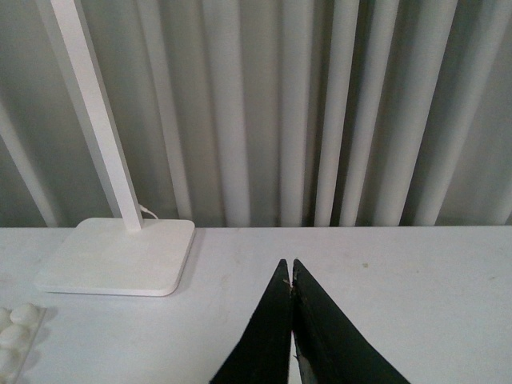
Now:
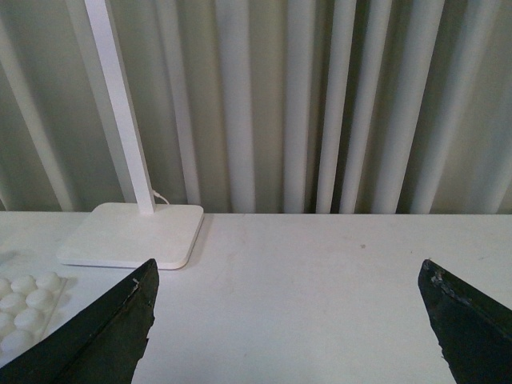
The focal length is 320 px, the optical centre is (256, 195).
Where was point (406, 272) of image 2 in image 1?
[412, 295]
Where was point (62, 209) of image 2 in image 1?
[45, 222]
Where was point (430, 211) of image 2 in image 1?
[436, 223]
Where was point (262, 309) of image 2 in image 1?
hidden
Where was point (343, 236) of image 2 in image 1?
[344, 252]
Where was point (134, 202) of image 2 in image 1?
[120, 217]
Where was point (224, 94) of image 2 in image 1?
[214, 101]
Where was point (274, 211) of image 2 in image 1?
[271, 224]
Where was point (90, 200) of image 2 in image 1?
[74, 212]
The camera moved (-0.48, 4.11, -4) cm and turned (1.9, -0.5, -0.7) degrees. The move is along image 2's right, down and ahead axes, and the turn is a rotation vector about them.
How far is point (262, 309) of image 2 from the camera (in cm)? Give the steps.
Match in image 1: hidden, so can't triangulate
Depth by eye ≈ 41.2 cm
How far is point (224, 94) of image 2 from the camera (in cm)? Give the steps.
Match in image 1: (214, 101)
Lens distortion: small
With the camera's turn undone = (214, 101) rotated by (-1.9, 0.5, 0.7) degrees = (218, 112)
Shift in y = 112 - 94 = 18 px
Pixels from centre = 112 - 195 = -83 px
Depth = (focal length * move down - pixels from centre * move ahead) / shift = (320 * 4.11 - (-83) * (-4)) / 18 = (1315.2 - 332) / 18 = 983.2 / 18 = 54.6 cm
